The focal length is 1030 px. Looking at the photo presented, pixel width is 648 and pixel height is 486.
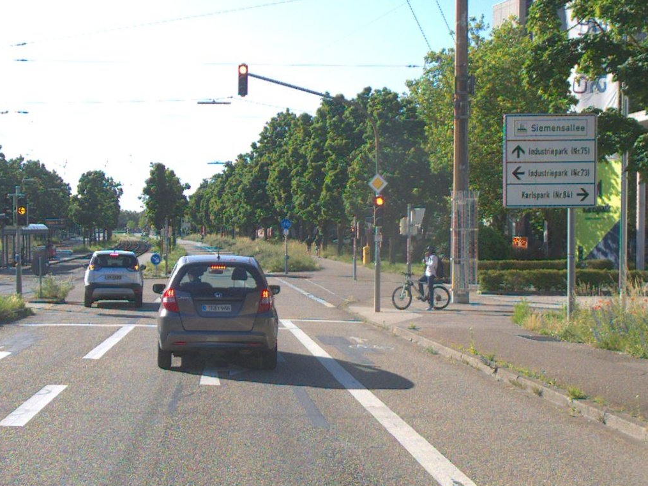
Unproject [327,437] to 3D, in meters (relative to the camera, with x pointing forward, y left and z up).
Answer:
(8.79, -0.03, -1.58)

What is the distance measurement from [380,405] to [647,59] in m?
13.5

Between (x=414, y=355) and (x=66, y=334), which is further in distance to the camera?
(x=66, y=334)

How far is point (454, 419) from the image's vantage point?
10080 millimetres

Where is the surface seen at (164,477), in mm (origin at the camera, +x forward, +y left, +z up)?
(7013, 1097, -1540)

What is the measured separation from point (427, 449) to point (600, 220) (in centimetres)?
5623

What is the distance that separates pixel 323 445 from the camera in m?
8.46

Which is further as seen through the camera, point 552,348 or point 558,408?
point 552,348

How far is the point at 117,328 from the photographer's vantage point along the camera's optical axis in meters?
21.3

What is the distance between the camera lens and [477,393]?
12.2 meters

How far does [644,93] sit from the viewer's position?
75.2ft

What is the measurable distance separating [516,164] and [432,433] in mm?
12758

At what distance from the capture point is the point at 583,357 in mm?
15713

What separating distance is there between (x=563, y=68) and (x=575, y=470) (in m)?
16.6

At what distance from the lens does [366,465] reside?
25.7 ft

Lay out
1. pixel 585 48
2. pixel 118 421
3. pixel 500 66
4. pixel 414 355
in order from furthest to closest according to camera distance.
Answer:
pixel 500 66 > pixel 585 48 > pixel 414 355 > pixel 118 421

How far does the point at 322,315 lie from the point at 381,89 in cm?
4004

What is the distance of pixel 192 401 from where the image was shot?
10723mm

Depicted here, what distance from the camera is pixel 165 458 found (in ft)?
25.4

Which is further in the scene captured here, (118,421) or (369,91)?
(369,91)

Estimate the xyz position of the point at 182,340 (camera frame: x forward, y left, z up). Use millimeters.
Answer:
(13569, 1883, -1235)

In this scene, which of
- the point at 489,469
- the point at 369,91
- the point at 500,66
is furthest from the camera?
the point at 369,91

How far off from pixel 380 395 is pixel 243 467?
4.44 meters
